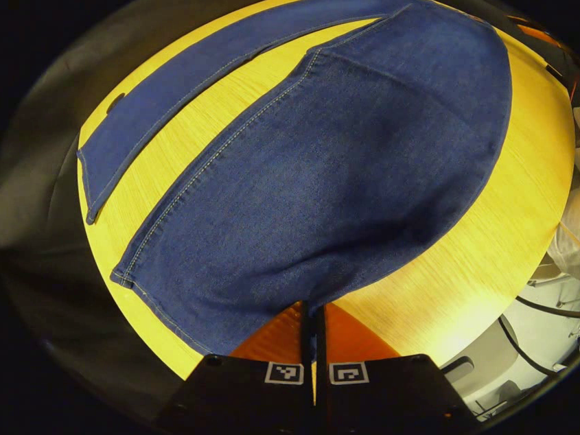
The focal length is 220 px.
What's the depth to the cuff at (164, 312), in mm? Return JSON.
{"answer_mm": 164}
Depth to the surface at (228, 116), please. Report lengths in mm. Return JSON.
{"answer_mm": 176}
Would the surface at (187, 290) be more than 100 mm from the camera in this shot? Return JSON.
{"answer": true}
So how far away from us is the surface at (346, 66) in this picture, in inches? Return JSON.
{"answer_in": 6}
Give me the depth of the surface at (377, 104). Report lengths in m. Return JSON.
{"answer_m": 0.14}
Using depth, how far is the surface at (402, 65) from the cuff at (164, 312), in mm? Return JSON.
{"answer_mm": 337}
